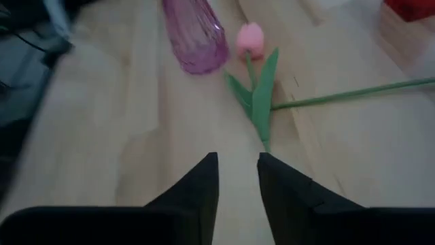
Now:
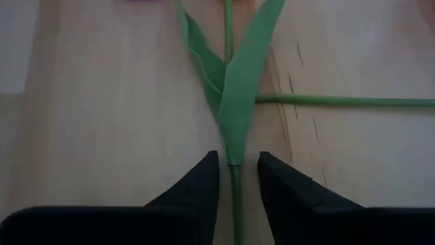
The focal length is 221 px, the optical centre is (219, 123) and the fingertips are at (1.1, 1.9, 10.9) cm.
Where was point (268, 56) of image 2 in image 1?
[277, 85]
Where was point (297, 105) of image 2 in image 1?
[298, 106]
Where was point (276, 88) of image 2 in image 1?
[284, 101]
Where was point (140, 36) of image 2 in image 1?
[207, 91]
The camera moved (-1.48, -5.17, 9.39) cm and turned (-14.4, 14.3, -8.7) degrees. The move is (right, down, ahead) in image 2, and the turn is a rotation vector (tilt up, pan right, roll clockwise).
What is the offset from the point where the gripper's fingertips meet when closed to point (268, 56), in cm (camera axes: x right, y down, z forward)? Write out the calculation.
Match in image 1: (277, 85)
Lens distortion: small
With the camera's turn undone = (277, 85) rotated by (14.4, -14.3, 8.7) degrees = (232, 32)
Parallax in x = 232 - 268 = -36 px
Pixels from centre = 232 - 219 = 13 px
Depth = (focal length × move right - pixels from centre × move ahead) / parallax = (221 × (-1.48) - 13 × 9.39) / (-36) = (-327.08 - 122.07) / (-36) = -449.15 / (-36) = 12.5 cm
Right of the camera = (x - centre x) × depth / focal length = (268 - 219) × 12.5 / 221 = 2.8 cm
Down from the camera = (y - centre y) × depth / focal length = (56 - 123) × 12.5 / 221 = -3.8 cm
Offset = (right, down, depth) - fingertips = (2.8, -3.8, 12.5) - (1.1, 1.9, 10.9) = (1.7, -5.7, 1.6) cm
Is that point where the fingertips would close? no
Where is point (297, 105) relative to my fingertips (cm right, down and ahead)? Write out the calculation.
Match in image 1: (298, 106)
Lens distortion: small
With the camera's turn undone = (298, 106) rotated by (14.4, -14.3, 8.7) degrees = (248, 59)
Parallax in x = 248 - 297 = -49 px
Pixels from centre = 248 - 219 = 29 px
Depth = (focal length × move right - pixels from centre × move ahead) / parallax = (221 × (-1.48) - 29 × 9.39) / (-49) = (-327.08 - 272.31) / (-49) = -599.39 / (-49) = 12.2 cm
Right of the camera = (x - centre x) × depth / focal length = (297 - 219) × 12.2 / 221 = 4.3 cm
Down from the camera = (y - centre y) × depth / focal length = (105 - 123) × 12.2 / 221 = -1.0 cm
Offset = (right, down, depth) - fingertips = (4.3, -1.0, 12.2) - (1.1, 1.9, 10.9) = (3.2, -2.9, 1.3) cm
Is that point where the fingertips would close? no
